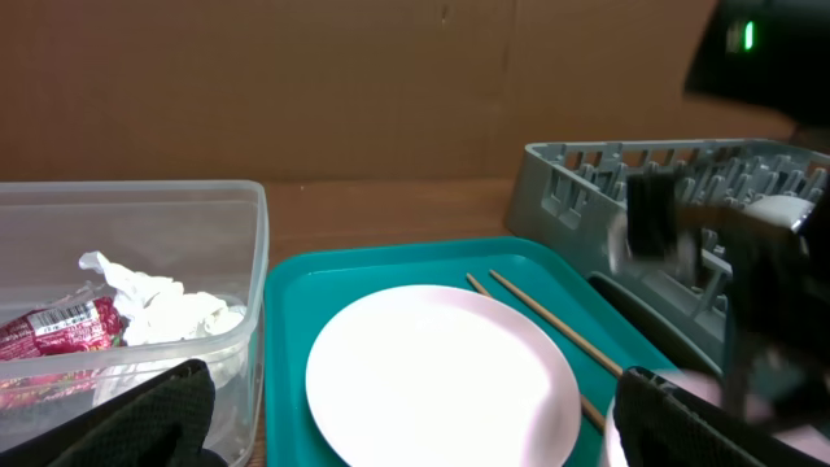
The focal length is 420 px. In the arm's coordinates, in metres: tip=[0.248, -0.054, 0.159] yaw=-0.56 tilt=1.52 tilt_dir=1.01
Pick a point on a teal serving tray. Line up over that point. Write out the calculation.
Teal serving tray: at (324, 279)
Spot straight below the gripper: below the image
Gap right in the image ≈ -0.071 m
Gap up in the image ≈ 0.262 m
Image right, in the arm's axes = (cos(yaw), sin(yaw)) = (cos(-0.56), sin(-0.56)) = (0.847, -0.531)
Image up, in the arm's axes = (-sin(yaw), cos(yaw)) = (0.531, 0.847)
Move = gap right · image right + gap up · image up = -0.071 · (0.847, -0.531) + 0.262 · (0.531, 0.847) = (0.079, 0.260) m
Goal = tip + move = (0.248, -0.054) + (0.079, 0.260) = (0.327, 0.206) m
Length of the move = √(0.079² + 0.260²) = 0.272 m
Lined up to begin with (within 0.02 m)? 0.272 ≥ 0.02, so no
